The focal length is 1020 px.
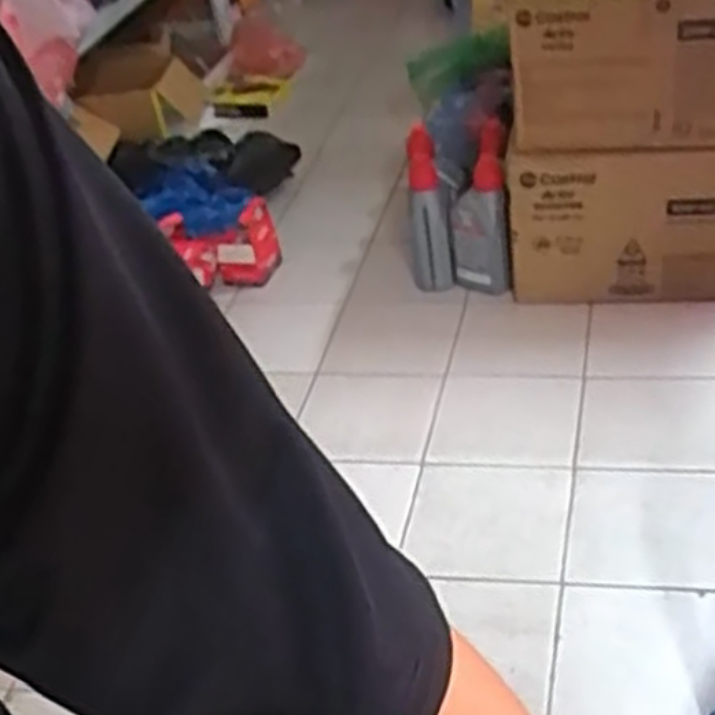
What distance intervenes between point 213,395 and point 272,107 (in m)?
2.531

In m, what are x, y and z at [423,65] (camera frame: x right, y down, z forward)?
(0.141, -0.593, 2.181)

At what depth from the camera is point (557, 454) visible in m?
1.366

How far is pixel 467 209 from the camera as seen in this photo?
5.704 ft

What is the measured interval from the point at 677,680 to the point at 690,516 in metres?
0.268

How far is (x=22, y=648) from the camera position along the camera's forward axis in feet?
0.887

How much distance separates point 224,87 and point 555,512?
186.8cm

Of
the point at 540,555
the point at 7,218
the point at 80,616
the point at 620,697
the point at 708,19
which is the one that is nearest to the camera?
the point at 7,218

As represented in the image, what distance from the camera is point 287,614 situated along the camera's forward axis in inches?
11.24

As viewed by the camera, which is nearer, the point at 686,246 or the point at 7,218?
the point at 7,218

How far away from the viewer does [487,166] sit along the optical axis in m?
1.721

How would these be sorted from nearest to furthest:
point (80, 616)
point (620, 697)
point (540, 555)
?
1. point (80, 616)
2. point (620, 697)
3. point (540, 555)

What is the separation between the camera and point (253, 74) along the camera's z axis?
9.197ft

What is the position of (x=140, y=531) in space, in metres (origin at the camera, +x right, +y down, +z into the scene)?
(-0.055, 0.045, 0.265)

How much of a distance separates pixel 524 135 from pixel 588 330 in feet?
1.041

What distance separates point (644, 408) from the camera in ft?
4.746

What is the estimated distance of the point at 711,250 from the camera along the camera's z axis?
159.1cm

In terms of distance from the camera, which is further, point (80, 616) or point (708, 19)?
point (708, 19)

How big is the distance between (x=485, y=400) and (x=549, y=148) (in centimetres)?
40.6

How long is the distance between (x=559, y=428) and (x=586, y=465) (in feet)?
0.253

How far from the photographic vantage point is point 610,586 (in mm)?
1159

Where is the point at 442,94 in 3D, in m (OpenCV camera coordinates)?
(0.176, -0.525, 2.128)

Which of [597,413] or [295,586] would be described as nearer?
[295,586]
